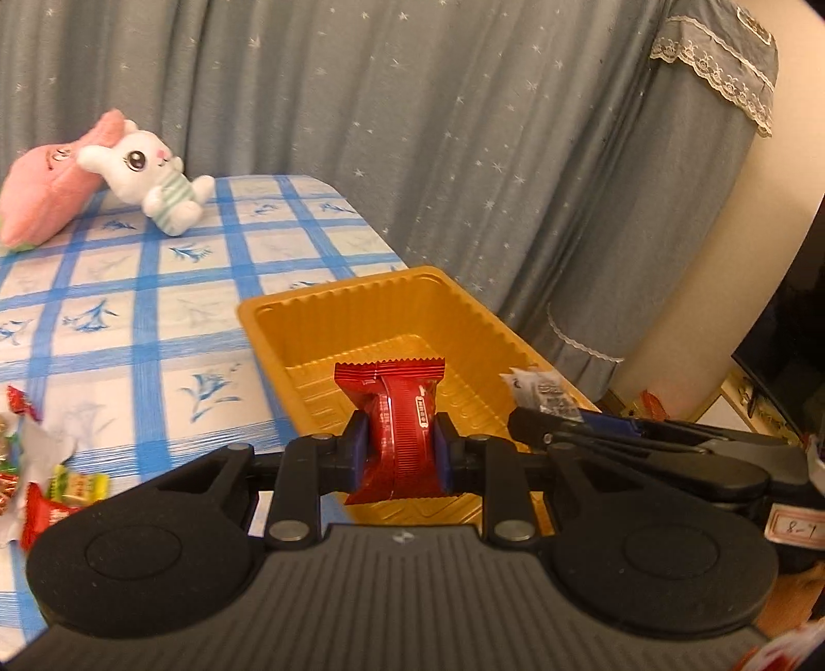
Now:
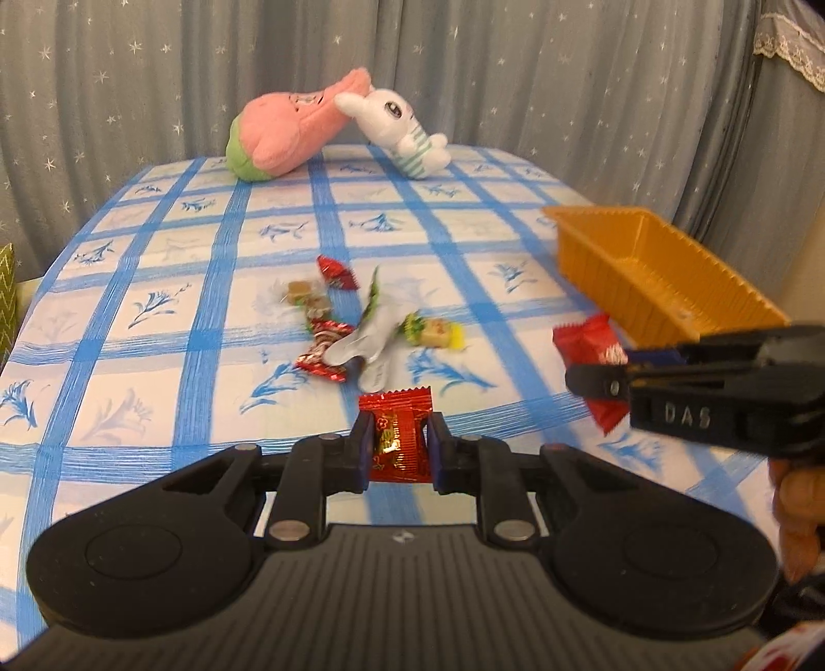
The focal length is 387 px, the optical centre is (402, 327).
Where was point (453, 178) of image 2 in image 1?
[218, 229]
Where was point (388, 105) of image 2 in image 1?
[130, 155]
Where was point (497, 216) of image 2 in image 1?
[236, 289]
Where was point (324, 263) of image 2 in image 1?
[10, 393]
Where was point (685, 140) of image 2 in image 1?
[552, 152]
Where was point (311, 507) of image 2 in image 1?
on the gripper
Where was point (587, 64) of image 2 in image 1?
[429, 70]
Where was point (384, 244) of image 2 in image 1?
[87, 350]
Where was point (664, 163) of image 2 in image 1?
[525, 178]
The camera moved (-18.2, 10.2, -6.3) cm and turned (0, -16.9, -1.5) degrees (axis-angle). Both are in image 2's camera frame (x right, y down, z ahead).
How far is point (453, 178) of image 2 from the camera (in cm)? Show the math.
In image 1: (218, 229)
Lens distortion: too large to triangulate
Depth by eye ≈ 58.7 cm
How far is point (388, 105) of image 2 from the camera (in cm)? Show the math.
In image 1: (130, 155)
Lens distortion: too large to triangulate
Depth by eye ≈ 47.8 cm
